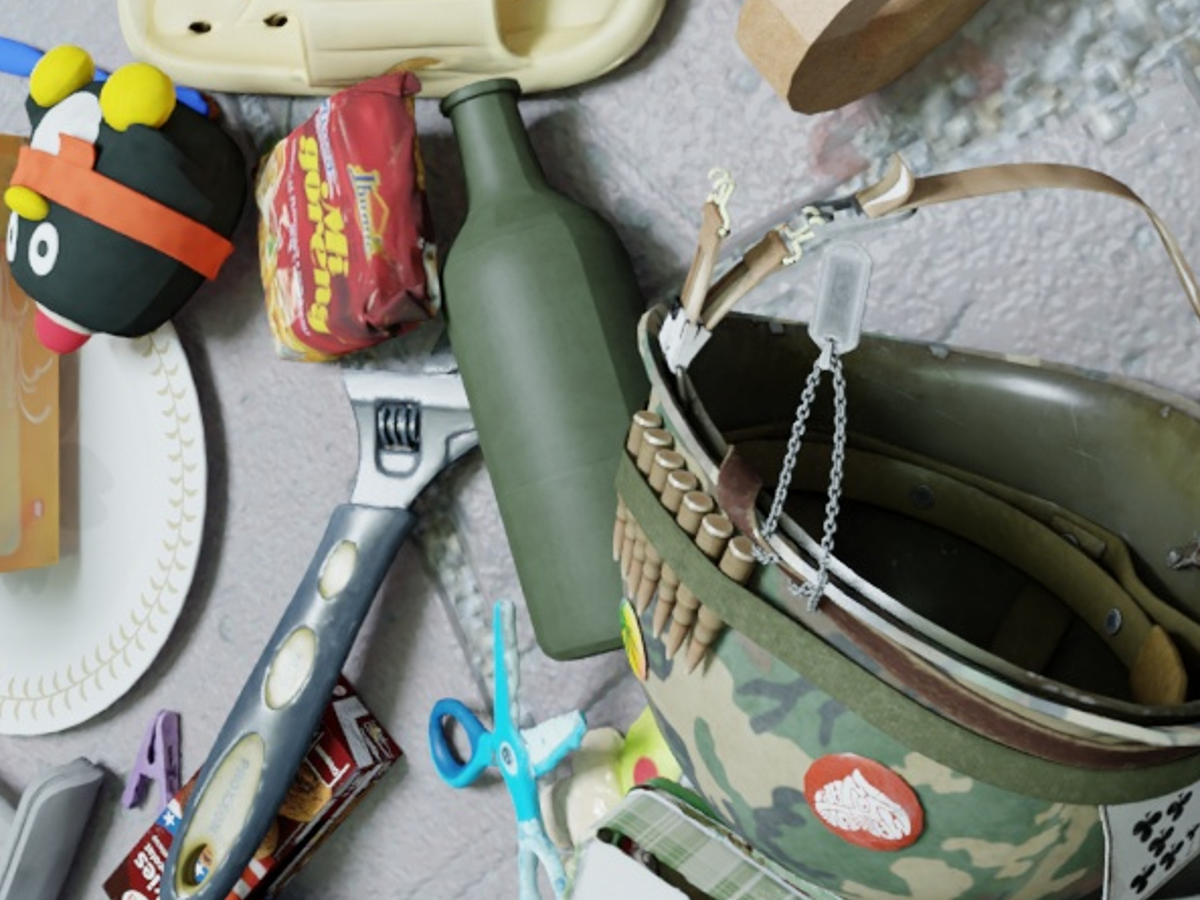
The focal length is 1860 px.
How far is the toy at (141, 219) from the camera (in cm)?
76.8
